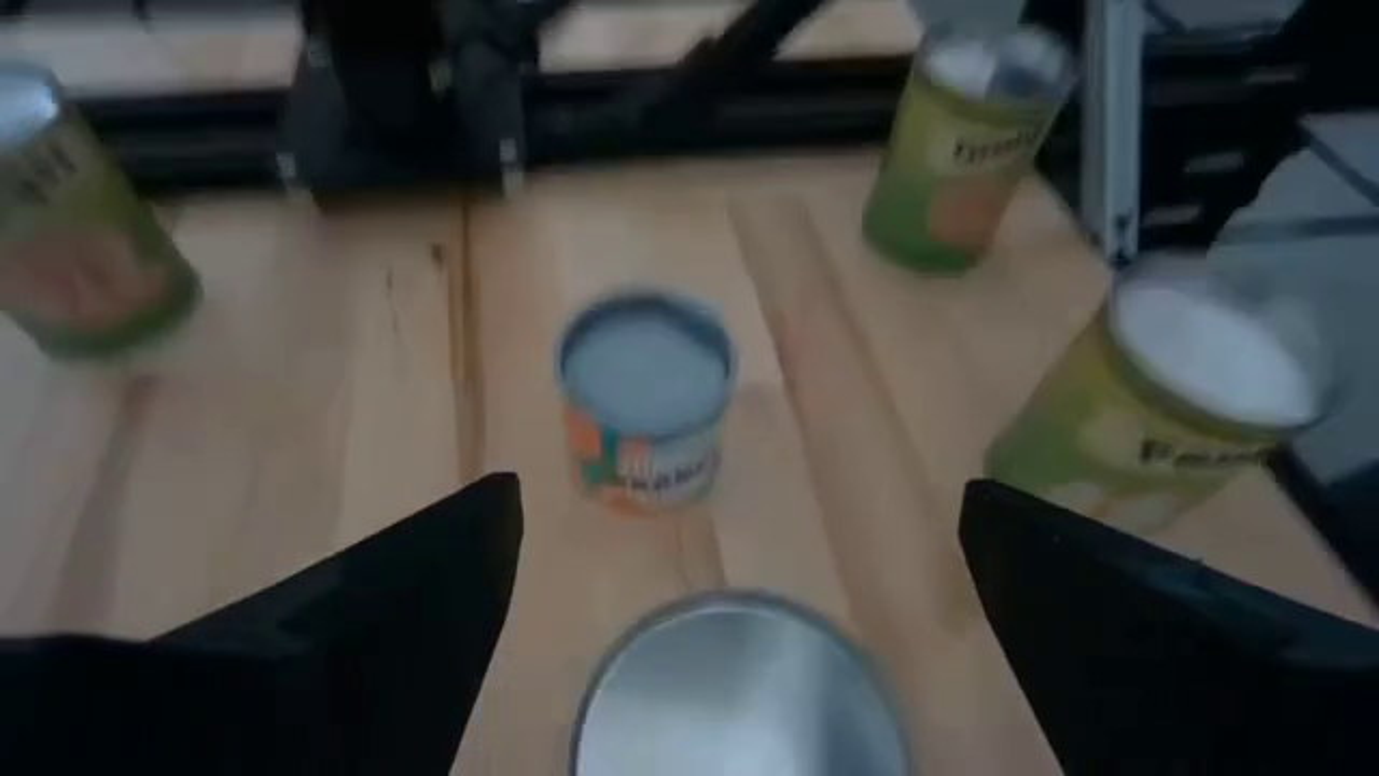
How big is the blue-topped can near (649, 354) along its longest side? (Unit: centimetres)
8.3

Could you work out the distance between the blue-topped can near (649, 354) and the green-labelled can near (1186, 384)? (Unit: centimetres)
16.3

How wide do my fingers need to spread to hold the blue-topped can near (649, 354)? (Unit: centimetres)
5.5

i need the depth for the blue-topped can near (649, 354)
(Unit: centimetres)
24.6

